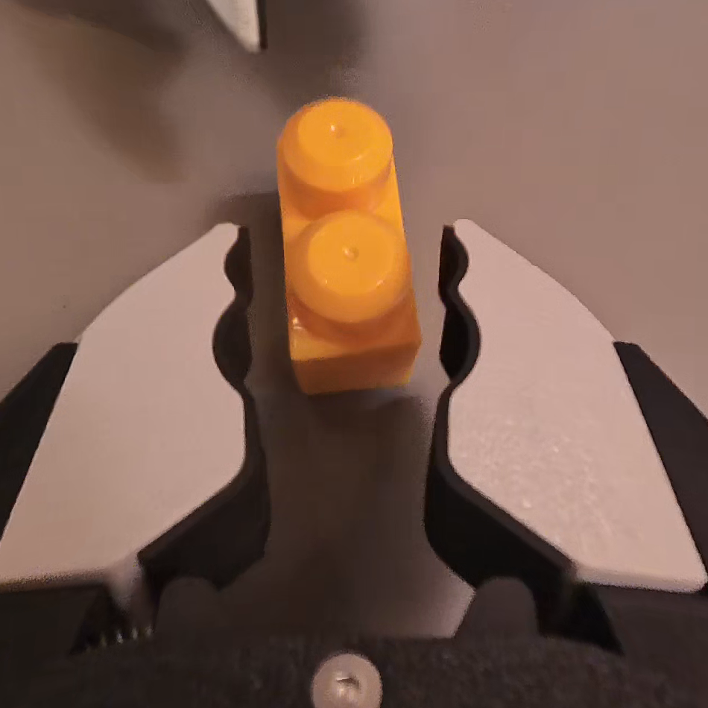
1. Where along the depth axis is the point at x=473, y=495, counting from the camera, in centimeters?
7.3 centimeters
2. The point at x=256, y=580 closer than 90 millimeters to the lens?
no
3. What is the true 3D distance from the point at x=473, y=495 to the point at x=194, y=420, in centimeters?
3.7 centimeters
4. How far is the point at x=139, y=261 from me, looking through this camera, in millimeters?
188 millimeters
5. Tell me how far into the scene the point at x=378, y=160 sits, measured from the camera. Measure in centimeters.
13.4 centimeters
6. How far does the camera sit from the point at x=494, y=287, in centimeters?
10.5 centimeters
